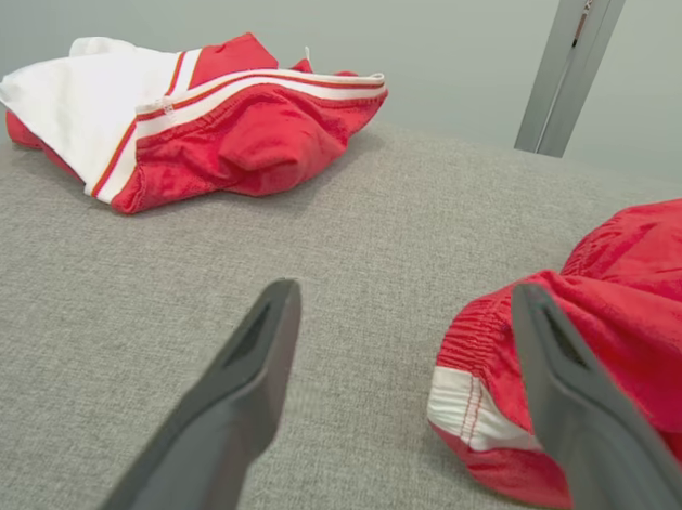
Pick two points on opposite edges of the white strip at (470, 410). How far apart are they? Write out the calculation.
Physical span ~ 3.9 cm
Edge pixels: (431, 385), (531, 450)
Span in pixels = sqrt((531 - 431)**2 + (450 - 385)**2) = 119 px
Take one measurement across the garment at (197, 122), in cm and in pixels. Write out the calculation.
Physical span ~ 23.0 cm
Edge pixels: (7, 127), (369, 119)
Span in pixels = sqrt((369 - 7)**2 + (127 - 119)**2) = 362 px
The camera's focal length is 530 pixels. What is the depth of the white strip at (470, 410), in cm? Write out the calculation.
Depth = focal length * physical span / span in pixels = 530 * 3.9 / 119 = 17.4 cm
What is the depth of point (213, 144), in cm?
29.0
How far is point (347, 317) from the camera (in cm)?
24.1
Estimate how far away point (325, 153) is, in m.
0.316
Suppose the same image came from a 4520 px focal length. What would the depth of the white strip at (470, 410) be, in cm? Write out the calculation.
Depth = focal length * physical span / span in pixels = 4520 * 3.9 / 119 = 148.1 cm
